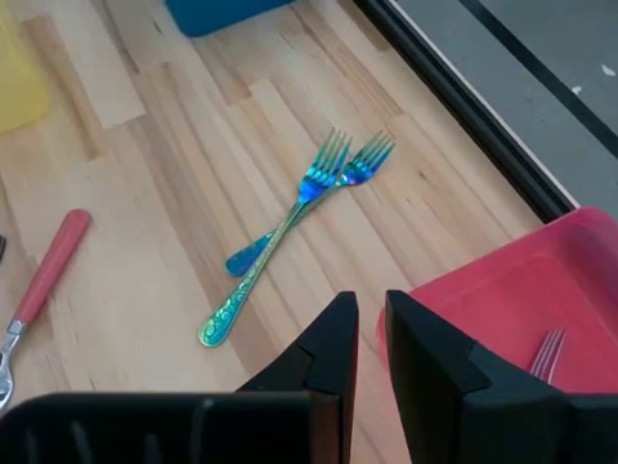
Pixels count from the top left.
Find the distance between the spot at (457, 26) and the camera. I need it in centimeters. ~161.0 cm.
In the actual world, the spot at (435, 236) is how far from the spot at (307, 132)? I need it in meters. ~0.152 m.
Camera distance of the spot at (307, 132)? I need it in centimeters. ~39.2 cm.
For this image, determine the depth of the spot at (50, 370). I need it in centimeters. ~31.1 cm.
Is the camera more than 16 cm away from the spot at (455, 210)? Yes.
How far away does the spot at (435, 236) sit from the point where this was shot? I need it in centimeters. ~34.6 cm.
